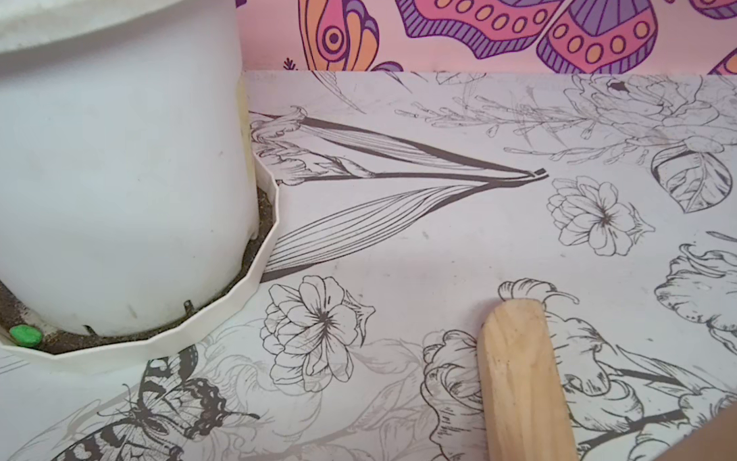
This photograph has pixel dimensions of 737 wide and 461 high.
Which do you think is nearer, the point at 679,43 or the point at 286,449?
the point at 286,449

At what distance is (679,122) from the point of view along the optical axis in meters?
0.354

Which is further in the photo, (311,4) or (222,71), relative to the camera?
(311,4)

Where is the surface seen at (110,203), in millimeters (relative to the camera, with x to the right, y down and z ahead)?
(-94, -9, 161)

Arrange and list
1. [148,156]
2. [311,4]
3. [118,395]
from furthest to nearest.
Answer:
1. [311,4]
2. [118,395]
3. [148,156]

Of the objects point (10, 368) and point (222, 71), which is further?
point (10, 368)

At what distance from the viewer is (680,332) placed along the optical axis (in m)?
0.220

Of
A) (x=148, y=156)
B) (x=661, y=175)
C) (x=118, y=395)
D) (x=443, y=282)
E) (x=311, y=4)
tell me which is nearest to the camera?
(x=148, y=156)

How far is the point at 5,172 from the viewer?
0.141 meters

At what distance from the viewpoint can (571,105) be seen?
370 millimetres

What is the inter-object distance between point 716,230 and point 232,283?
0.272 metres

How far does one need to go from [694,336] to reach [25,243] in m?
0.290

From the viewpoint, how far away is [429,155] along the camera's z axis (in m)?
0.323

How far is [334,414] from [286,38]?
1.136 feet

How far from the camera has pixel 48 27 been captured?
11.6cm

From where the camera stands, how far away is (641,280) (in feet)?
0.801

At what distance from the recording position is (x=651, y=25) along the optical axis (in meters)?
0.415

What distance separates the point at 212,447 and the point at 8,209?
0.363 ft

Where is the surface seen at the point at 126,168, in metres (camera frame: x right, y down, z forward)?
(-0.085, -0.019, 0.158)

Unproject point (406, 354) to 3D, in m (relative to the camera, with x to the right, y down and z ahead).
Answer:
(0.017, 0.055, 0.208)

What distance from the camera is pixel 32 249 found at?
167 millimetres

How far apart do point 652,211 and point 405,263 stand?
0.506ft

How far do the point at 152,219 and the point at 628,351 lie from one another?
215 millimetres
